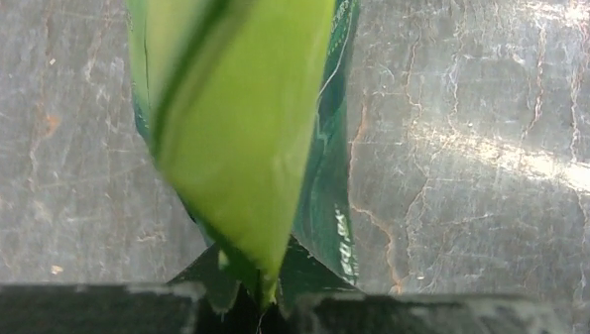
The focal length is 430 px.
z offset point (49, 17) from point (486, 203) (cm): 7
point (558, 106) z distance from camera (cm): 32
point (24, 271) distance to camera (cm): 34
